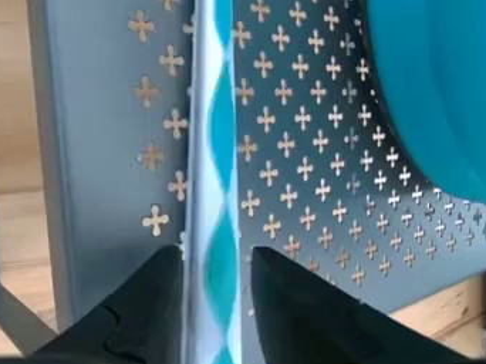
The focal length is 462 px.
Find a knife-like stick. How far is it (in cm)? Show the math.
Position in the image: (213, 201)
Opposite edges: (189, 166), (236, 166)
Apparent span = 236 - 189 = 47 px
Physical span ≈ 1.2 cm
Depth = focal length * physical span / apparent span = 462 * 1.2 / 47 = 11.8 cm
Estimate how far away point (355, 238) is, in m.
0.159
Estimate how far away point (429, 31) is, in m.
0.126
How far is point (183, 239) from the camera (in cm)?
11.8
